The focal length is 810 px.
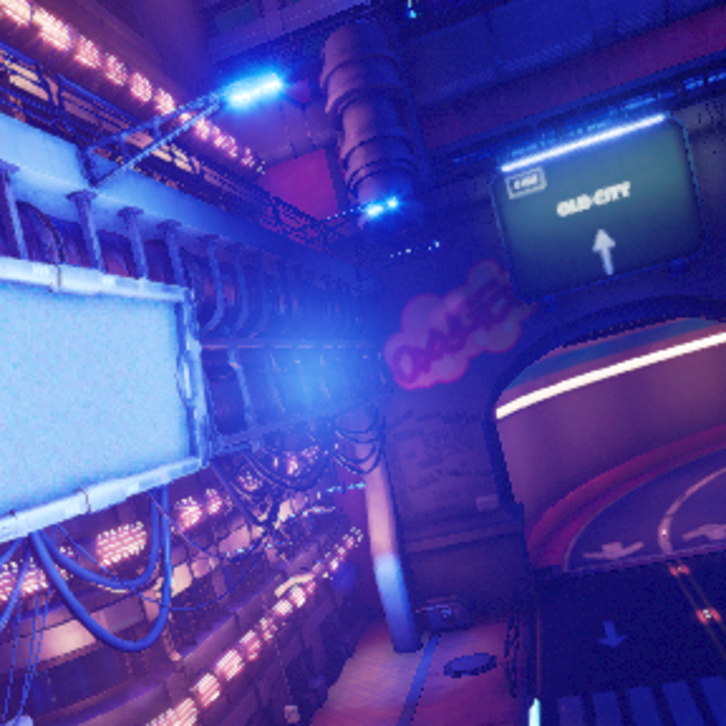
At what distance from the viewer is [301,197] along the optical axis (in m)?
39.7

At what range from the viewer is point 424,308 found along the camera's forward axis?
120 ft

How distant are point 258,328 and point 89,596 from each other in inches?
303

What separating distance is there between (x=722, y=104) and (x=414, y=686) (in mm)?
25257

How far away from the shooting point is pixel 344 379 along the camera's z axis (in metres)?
28.6

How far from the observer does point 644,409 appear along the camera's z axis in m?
63.7

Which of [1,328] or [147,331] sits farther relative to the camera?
[147,331]

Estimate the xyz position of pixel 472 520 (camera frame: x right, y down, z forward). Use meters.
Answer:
(4.88, 7.26, 35.97)

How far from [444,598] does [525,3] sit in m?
25.7

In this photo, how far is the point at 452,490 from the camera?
36.3 m

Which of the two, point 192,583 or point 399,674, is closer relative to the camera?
point 192,583

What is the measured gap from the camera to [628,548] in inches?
1644

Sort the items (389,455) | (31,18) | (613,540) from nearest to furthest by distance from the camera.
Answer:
(31,18)
(389,455)
(613,540)

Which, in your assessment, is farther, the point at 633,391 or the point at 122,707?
the point at 633,391

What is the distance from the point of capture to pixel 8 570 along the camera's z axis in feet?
55.1

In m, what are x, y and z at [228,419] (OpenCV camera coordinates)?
(-3.09, 1.37, 18.14)

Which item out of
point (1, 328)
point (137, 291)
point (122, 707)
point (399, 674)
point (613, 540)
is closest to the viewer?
point (1, 328)

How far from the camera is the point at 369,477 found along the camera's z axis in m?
35.3

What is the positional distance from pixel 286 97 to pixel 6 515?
3388 cm

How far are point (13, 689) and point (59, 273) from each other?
12.5 meters

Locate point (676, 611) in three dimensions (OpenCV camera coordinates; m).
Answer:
(12.16, 9.81, 31.04)

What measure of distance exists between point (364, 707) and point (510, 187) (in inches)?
853

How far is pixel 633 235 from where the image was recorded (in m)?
34.1
